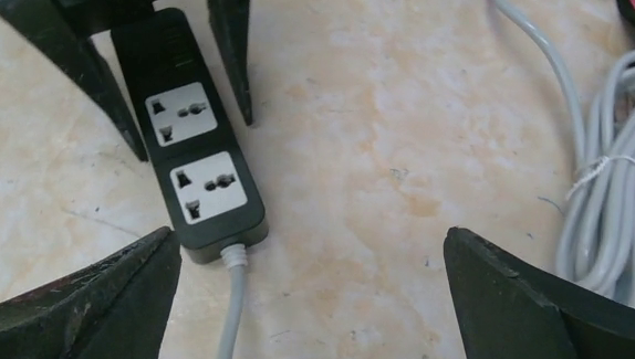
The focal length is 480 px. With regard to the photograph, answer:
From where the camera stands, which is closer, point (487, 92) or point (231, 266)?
point (231, 266)

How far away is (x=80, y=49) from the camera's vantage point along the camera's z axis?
0.22 metres

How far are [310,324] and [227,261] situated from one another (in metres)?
0.06

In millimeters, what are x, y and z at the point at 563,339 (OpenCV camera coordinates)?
(41, 27, 78)

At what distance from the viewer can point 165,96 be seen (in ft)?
0.92

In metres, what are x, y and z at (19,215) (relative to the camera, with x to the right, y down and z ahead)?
(-0.173, 0.021, 0.280)

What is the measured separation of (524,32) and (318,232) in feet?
0.72

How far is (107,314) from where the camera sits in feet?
0.33

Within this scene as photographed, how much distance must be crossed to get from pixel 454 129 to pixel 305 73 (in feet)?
0.35

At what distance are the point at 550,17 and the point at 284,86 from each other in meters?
0.21

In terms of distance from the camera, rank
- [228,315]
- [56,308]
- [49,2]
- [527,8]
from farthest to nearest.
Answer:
[527,8] → [228,315] → [49,2] → [56,308]

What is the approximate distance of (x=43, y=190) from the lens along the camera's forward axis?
28.7cm

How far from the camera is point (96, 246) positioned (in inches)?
10.84

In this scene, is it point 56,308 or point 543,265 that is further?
point 543,265

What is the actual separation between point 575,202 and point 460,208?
0.214 feet

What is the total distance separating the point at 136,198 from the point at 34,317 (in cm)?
21.4

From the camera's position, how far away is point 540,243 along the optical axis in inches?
11.46

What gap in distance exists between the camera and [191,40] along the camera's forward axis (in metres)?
0.30

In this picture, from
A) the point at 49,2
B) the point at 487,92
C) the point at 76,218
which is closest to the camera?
the point at 49,2

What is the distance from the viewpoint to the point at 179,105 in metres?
0.28

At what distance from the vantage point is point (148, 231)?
0.922 feet

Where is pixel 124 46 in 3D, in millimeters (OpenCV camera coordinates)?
(-117, -81, 292)
